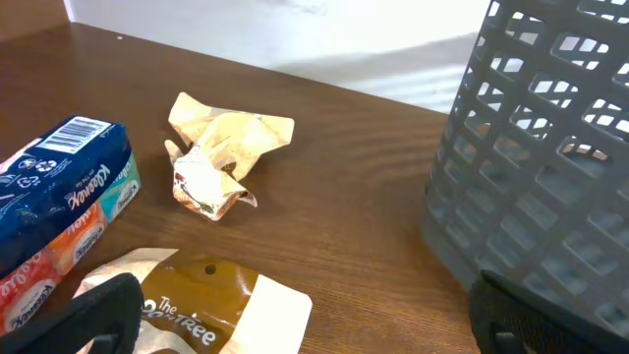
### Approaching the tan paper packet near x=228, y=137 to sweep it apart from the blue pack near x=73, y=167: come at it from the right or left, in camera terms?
left

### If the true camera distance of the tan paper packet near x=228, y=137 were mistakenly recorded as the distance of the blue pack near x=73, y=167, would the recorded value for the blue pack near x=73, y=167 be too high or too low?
too high

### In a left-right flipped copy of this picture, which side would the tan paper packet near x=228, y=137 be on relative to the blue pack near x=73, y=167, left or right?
left

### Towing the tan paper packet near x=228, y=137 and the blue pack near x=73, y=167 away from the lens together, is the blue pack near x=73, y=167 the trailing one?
yes

